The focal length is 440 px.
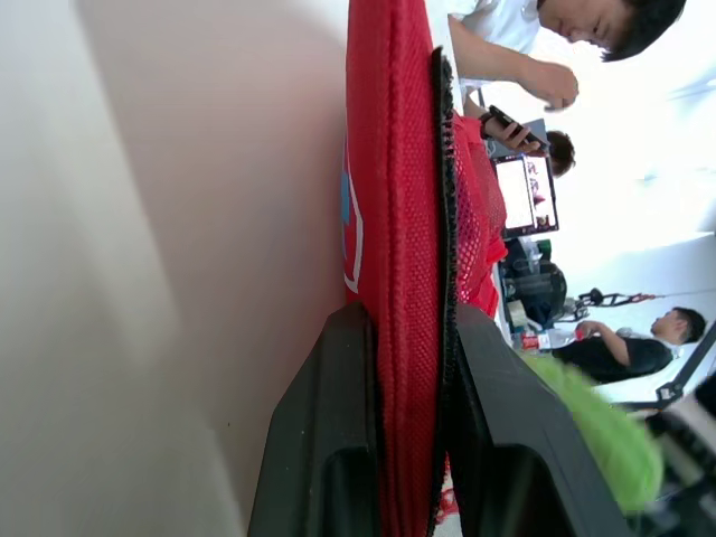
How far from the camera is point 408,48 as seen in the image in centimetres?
6.3

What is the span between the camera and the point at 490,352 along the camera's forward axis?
0.07m

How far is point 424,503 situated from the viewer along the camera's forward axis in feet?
0.23

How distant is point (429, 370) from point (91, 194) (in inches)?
2.53

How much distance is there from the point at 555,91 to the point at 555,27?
0.620 ft

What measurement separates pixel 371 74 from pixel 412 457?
0.188 ft

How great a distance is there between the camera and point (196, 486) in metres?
0.08

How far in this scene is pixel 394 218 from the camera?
63mm

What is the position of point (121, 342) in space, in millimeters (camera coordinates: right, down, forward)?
(-41, 12, 74)

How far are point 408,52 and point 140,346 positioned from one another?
65 mm

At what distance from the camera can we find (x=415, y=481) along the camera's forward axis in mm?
67

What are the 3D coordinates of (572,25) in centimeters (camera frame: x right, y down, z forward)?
(44.1, -52.5, 91.2)

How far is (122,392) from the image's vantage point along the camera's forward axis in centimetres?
7.3

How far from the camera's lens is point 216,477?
0.08 meters

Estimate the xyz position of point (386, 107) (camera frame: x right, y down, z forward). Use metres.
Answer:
(0.004, -0.024, 0.063)

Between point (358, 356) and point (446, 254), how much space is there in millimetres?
20

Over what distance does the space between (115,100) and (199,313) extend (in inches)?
1.73

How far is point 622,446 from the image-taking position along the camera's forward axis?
13.5 centimetres
